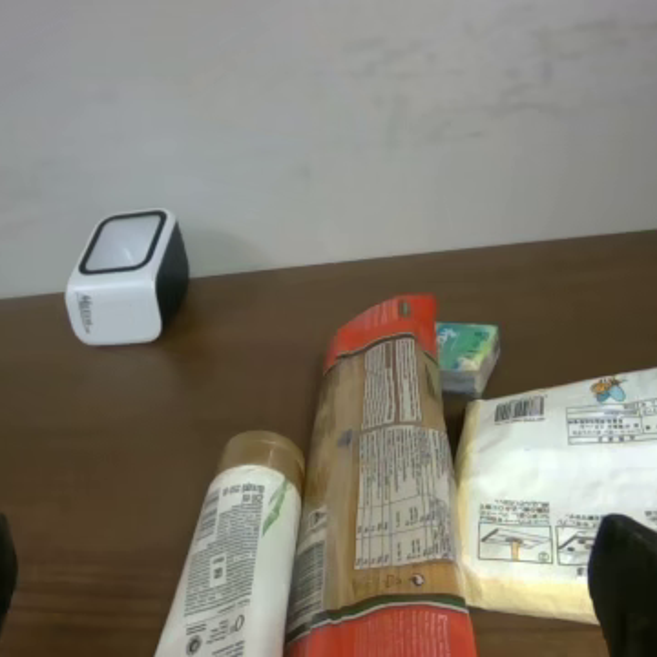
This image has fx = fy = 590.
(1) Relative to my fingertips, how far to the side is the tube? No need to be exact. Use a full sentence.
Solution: The arm's lateral step to align the jaws with the tube is 1 inch to the left.
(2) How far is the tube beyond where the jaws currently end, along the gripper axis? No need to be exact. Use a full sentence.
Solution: The along-axis distance from the fingertips to the tube works out to 4 inches.
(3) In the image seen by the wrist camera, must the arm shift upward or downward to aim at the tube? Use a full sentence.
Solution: For the fingers to point right at the tube, the wrist-cam view says move down.
